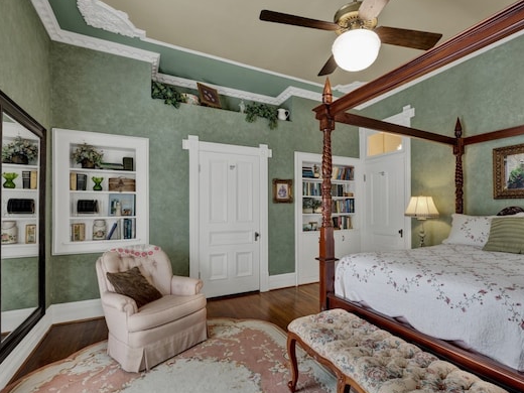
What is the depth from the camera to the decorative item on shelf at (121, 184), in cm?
350.0
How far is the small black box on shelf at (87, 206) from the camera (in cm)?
330.3
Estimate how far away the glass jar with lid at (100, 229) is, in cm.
338.3
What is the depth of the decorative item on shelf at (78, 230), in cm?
325.8
